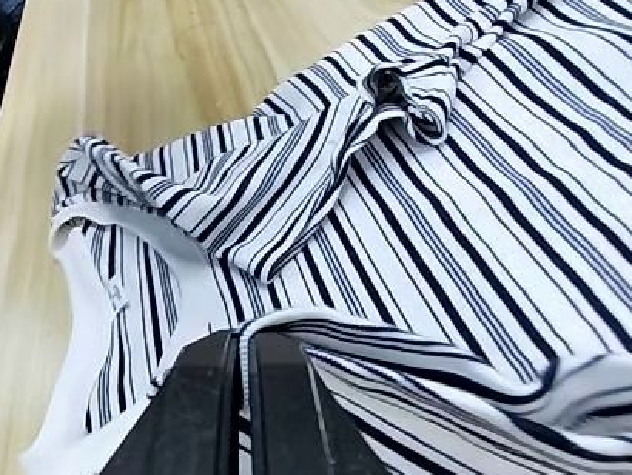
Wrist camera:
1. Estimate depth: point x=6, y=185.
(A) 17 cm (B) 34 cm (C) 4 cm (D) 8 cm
(B) 34 cm
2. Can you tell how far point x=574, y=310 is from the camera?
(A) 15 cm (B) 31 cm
(A) 15 cm
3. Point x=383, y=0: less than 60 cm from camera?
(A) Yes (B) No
(A) Yes
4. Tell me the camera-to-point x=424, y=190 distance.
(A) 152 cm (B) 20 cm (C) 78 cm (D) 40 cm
(B) 20 cm
